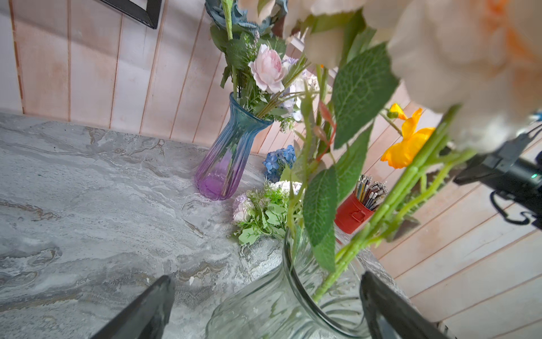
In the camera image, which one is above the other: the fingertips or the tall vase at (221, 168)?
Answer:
The tall vase at (221, 168).
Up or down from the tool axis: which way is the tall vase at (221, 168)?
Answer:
Down.
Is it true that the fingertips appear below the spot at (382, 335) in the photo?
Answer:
No.
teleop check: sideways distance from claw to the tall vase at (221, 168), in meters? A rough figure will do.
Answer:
0.10m to the left.
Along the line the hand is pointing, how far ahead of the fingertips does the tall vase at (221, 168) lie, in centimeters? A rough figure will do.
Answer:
31cm.
